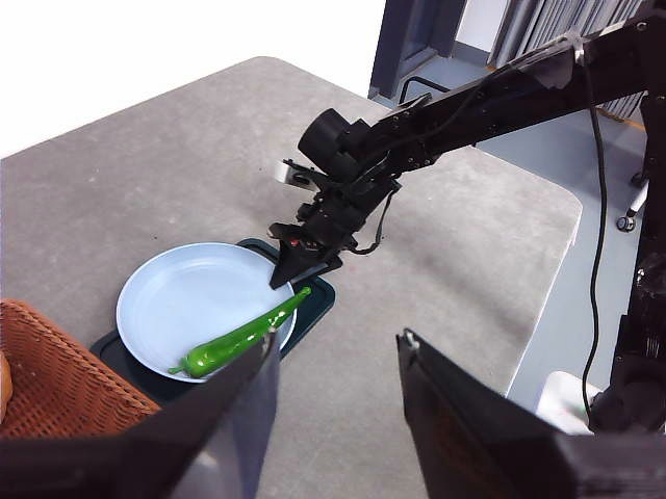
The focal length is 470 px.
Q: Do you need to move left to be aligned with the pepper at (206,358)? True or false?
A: true
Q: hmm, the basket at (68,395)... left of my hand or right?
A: left
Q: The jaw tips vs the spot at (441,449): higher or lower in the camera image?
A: higher
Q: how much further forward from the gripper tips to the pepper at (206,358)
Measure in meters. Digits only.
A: 0.33
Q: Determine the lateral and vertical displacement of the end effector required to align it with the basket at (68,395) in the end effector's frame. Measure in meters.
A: 0.26 left / 0.22 down
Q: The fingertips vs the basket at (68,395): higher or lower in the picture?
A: higher
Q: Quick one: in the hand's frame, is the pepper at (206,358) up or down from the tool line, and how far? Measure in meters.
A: 0.22 down
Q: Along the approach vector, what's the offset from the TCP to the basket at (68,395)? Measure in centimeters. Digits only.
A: 27
